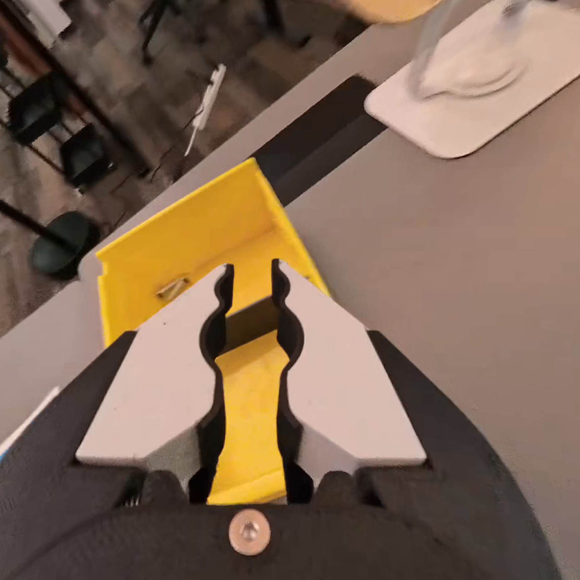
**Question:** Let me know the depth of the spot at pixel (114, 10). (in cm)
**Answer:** 270.9 cm

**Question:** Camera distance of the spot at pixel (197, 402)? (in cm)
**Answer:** 7.1 cm

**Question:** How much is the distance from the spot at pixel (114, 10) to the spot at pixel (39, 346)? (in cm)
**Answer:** 347.1 cm

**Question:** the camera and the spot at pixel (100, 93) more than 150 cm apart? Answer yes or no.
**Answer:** yes

